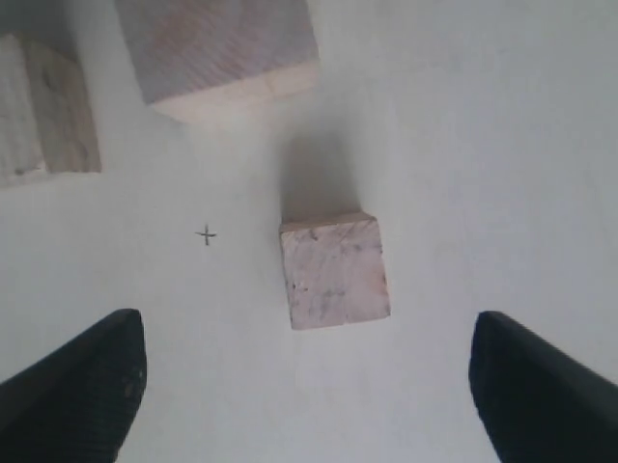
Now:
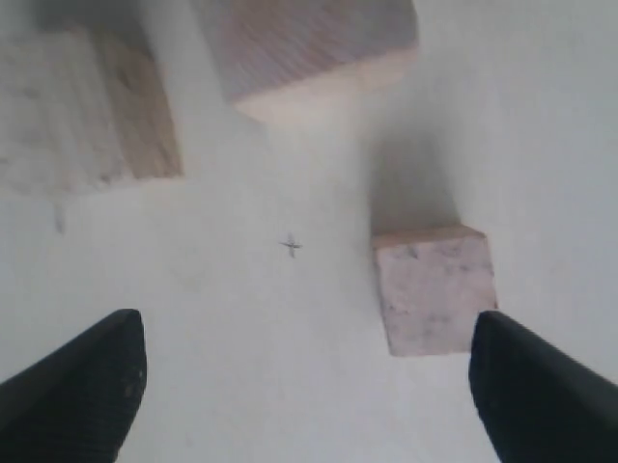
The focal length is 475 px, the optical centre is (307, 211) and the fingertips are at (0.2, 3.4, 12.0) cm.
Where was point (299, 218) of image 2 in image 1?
[214, 210]
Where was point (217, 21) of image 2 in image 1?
[139, 33]
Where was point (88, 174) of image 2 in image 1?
[5, 168]
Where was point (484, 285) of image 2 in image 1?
[374, 261]
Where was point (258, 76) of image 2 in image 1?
[176, 82]
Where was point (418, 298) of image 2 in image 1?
[317, 276]
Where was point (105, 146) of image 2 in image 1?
[23, 142]
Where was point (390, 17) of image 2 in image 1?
[293, 36]
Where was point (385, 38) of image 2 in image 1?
[288, 53]
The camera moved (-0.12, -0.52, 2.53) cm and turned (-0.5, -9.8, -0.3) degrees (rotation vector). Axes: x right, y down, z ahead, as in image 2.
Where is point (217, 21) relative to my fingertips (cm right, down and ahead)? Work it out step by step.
Match in image 1: (139, 33)
Lens distortion: small
Corrected for the turn = (139, 33) rotated by (0.5, 9.8, 0.3) degrees = (226, 35)
Shift in y = 35 - 21 = 14 px
Pixels from centre = 35 - 211 = -176 px
Depth = (focal length × move down - pixels from centre × move ahead) / shift = (475 × (-0.52) - (-176) × 2.53) / 14 = (-247 - (-445.28)) / 14 = 198.28 / 14 = 14.2 cm
Right of the camera = (x - centre x) × depth / focal length = (217 - 307) × 14.2 / 475 = -2.7 cm
Down from the camera = (y - centre y) × depth / focal length = (21 - 211) × 14.2 / 475 = -5.7 cm
From the fingertips = (right, down, depth) - fingertips = (-2.7, -5.7, 14.2) - (0.2, 3.4, 12.0) = (-2.9, -9.1, 2.2) cm
Between the fingers? no
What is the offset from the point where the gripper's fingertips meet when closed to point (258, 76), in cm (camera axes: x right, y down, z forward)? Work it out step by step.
Match in image 1: (176, 82)
Lens distortion: small
Corrected for the turn = (176, 82) rotated by (0.5, 9.8, 0.3) degrees = (261, 81)
Shift in y = 81 - 76 = 5 px, too small to triangulate
Estimated depth ≈ 14.5 cm
Right of the camera = (x - centre x) × depth / focal length = (258 - 307) × 14.5 / 475 = -1.5 cm
Down from the camera = (y - centre y) × depth / focal length = (76 - 211) × 14.5 / 475 = -4.1 cm
From the fingertips = (right, down, depth) - fingertips = (-1.5, -4.1, 14.5) - (0.2, 3.4, 12.0) = (-1.7, -7.5, 2.5) cm
Between the fingers? no
